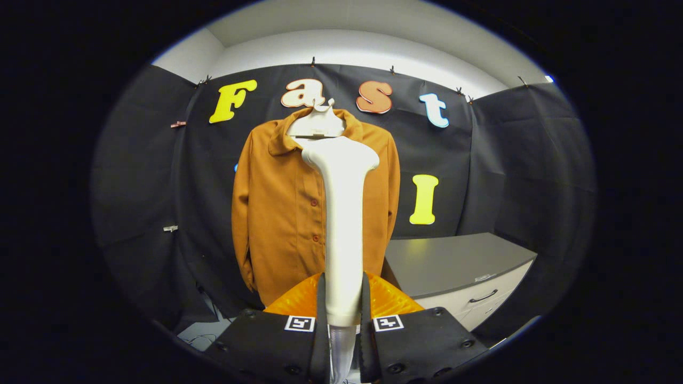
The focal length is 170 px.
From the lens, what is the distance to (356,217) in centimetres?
13.1

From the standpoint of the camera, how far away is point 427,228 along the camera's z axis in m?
0.940

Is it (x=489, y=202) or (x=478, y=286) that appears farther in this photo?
(x=489, y=202)

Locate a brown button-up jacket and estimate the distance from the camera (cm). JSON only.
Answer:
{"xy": [277, 213], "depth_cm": 40.9}

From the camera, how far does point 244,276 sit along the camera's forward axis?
431 millimetres

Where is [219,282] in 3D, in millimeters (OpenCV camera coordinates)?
(-858, 644, 809)

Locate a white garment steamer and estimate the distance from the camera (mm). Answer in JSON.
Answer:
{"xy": [343, 213], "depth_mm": 129}

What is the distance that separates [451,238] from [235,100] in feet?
4.315

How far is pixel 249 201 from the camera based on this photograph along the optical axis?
1.329 ft

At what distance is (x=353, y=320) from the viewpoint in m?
0.096

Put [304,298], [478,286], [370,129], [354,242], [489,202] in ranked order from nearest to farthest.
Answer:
[304,298] < [354,242] < [478,286] < [370,129] < [489,202]

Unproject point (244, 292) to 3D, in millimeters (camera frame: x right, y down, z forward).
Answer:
(-666, 699, 837)

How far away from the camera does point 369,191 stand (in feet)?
1.373

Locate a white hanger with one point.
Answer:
(317, 125)

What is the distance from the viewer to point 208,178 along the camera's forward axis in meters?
0.722

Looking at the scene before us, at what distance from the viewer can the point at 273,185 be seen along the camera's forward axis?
1.322 ft

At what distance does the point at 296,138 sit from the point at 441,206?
2.935ft

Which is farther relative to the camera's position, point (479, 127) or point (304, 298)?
point (479, 127)

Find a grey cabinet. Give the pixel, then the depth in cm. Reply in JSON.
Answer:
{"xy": [453, 261], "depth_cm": 37.9}

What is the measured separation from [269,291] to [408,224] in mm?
784

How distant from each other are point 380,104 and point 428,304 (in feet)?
3.260
